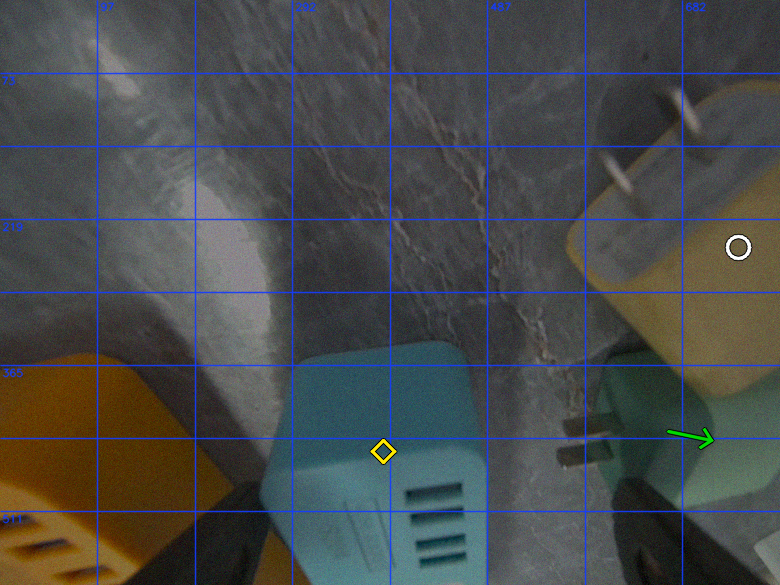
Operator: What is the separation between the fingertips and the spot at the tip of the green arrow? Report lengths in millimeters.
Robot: About 71mm.
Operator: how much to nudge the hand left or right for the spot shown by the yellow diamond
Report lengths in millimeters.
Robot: Estimate: 10mm to the left.
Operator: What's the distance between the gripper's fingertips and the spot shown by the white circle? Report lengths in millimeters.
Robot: 85mm away.
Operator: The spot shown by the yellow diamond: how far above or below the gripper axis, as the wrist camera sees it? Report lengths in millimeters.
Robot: You need 28mm up.
